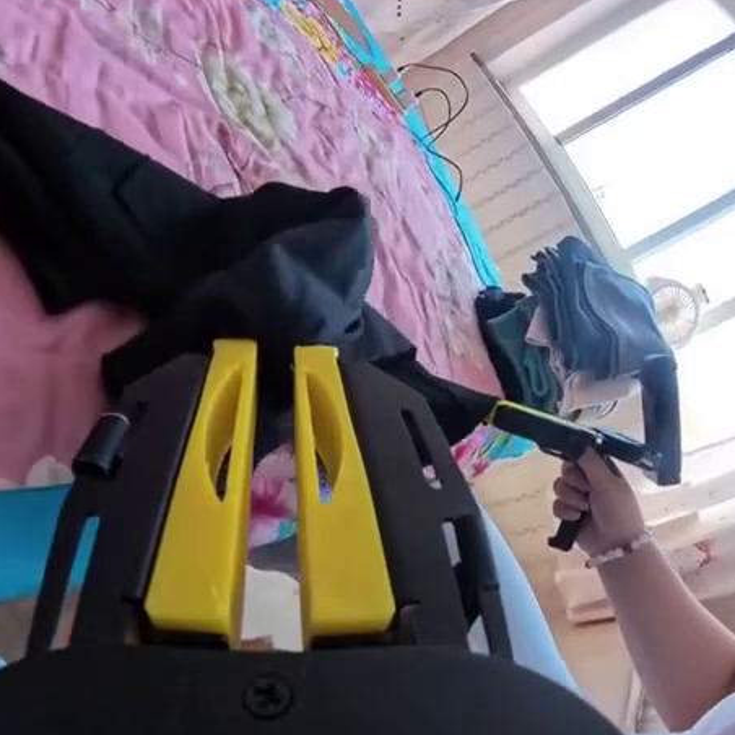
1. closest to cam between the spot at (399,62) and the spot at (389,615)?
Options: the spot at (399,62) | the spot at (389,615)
the spot at (389,615)
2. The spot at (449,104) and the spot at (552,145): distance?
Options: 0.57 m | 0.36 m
0.57 m
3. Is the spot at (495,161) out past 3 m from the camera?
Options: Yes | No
No
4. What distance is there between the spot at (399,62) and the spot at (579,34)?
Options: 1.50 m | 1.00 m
1.00 m
